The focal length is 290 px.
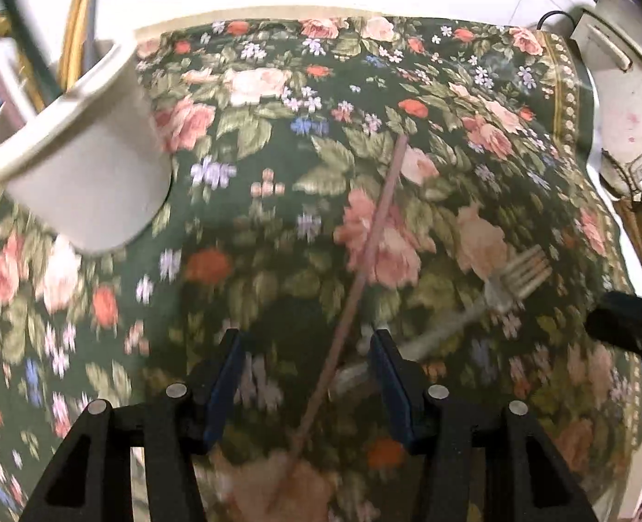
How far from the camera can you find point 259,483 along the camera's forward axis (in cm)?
9.6

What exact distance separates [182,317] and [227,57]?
9.30 inches

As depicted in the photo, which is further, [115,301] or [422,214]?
[422,214]

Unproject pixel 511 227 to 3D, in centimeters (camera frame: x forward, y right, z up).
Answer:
(16.0, 12.9, 2.3)

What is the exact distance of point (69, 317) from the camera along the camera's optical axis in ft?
0.358

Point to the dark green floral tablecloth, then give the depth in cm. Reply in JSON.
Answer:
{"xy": [456, 119], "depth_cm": 20.9}

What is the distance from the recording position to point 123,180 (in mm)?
102

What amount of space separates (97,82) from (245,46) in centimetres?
21.6

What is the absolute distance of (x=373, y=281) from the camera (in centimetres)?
14.1

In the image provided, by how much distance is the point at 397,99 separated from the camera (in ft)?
0.678

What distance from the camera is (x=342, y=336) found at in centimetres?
12.8

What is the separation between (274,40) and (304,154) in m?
0.171

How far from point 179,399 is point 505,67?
0.407 meters

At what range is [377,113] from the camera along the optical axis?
194 mm

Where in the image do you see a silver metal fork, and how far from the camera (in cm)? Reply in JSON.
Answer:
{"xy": [507, 281], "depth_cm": 14.8}

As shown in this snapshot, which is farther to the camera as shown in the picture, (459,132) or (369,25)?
(369,25)

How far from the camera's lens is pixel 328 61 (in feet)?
0.717

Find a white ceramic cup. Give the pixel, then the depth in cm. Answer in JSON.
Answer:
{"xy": [90, 170], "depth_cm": 8.1}

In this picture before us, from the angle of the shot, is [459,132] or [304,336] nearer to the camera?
[304,336]

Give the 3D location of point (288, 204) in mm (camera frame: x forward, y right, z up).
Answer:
(152, -17, 31)
